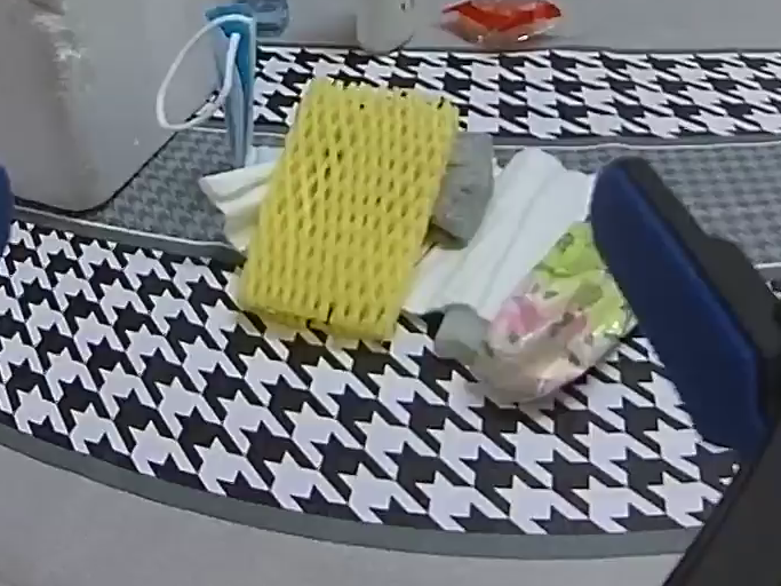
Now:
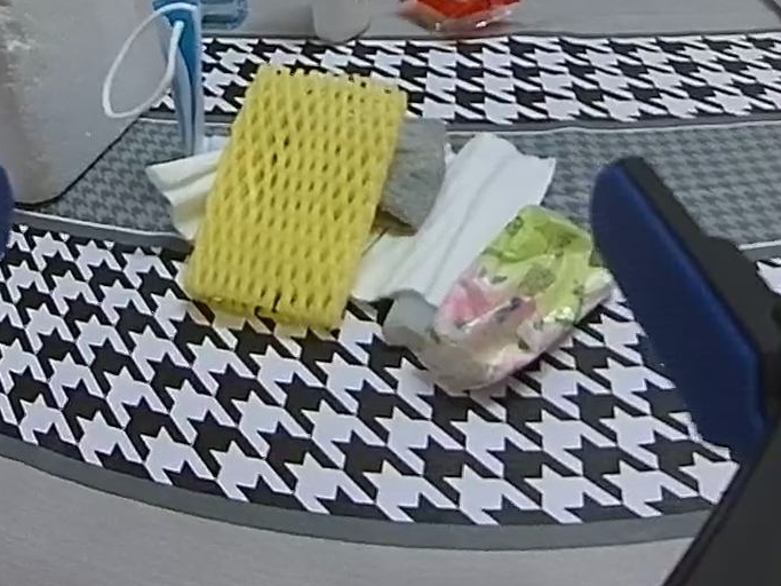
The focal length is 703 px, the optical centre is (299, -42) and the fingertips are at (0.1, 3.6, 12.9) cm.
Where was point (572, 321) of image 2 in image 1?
[619, 336]
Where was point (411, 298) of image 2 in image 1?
[462, 311]
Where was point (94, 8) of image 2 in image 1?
[144, 16]
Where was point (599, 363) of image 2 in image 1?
[644, 377]
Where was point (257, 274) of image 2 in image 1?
[311, 286]
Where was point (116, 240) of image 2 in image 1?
[164, 250]
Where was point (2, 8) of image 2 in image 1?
[56, 17]
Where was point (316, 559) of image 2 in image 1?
[363, 567]
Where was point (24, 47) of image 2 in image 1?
[76, 56]
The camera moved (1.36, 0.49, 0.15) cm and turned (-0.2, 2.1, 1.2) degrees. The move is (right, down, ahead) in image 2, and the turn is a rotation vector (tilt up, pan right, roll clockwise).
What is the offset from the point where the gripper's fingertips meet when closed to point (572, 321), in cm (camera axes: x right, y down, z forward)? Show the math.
Match in image 1: (619, 336)
Lens distortion: too large to triangulate
Depth by eye ≈ 20.1 cm
Right of the camera ≈ 9.2 cm
Down from the camera ≈ 12.2 cm
Offset = (right, down, depth) − fingertips = (9.2, 12.2, 20.1) − (0.1, 3.6, 12.9) = (9.1, 8.6, 7.2) cm
Between the fingers? no
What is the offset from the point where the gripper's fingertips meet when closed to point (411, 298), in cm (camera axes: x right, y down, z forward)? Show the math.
Match in image 1: (462, 311)
Lens distortion: too large to triangulate
Depth by eye ≈ 23.1 cm
Right of the camera ≈ 4.0 cm
Down from the camera ≈ 12.3 cm
Offset = (right, down, depth) − fingertips = (4.0, 12.3, 23.1) − (0.1, 3.6, 12.9) = (3.9, 8.7, 10.2) cm
Between the fingers? no
